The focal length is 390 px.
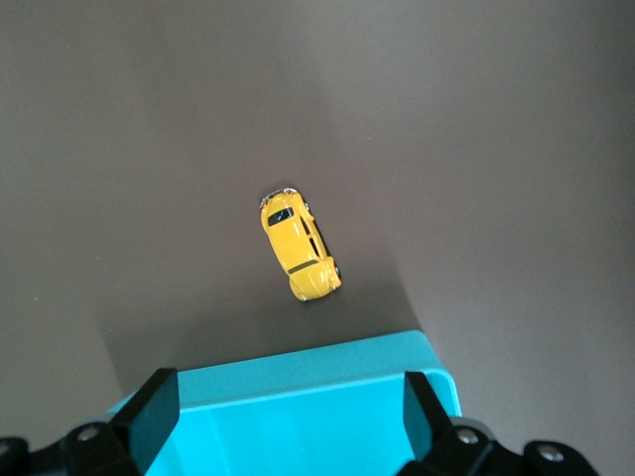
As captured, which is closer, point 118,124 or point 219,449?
point 118,124

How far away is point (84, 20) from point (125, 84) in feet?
0.24

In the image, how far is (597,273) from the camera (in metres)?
0.35

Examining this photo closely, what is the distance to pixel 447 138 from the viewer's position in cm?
34.8

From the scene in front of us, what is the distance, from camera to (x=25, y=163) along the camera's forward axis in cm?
40.6

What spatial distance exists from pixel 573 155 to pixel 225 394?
1.211 ft

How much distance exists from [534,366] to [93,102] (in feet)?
1.68

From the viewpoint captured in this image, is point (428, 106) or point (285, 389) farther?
point (428, 106)

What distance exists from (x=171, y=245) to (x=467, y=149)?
1.007 ft

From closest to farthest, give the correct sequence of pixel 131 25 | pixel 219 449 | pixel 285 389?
1. pixel 285 389
2. pixel 131 25
3. pixel 219 449

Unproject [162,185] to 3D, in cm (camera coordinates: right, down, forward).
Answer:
(-16.1, -5.5, 39.1)

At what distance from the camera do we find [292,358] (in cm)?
37.9

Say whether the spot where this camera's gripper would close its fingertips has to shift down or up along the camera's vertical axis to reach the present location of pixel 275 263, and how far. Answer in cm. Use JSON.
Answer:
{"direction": "up", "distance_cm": 3.6}

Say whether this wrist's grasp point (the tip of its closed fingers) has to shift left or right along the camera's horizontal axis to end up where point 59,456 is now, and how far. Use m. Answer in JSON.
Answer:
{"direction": "left", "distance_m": 0.058}

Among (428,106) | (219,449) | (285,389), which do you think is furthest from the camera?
(219,449)

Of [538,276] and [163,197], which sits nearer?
[538,276]

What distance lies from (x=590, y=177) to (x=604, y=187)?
16mm

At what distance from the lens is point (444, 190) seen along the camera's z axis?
356 millimetres

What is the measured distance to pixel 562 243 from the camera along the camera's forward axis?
0.35m

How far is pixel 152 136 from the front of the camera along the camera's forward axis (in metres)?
0.38

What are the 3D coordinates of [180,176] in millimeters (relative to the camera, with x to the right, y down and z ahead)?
(-141, -64, 386)

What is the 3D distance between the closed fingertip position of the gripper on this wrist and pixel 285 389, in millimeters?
157

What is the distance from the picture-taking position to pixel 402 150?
0.35m

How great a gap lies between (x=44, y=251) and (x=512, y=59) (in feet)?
1.67

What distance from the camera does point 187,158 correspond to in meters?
0.38

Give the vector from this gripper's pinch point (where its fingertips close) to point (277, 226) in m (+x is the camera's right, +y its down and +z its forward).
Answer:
(-0.028, -0.072, 0.186)

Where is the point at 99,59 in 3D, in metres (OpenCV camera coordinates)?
(-0.219, -0.180, 0.378)
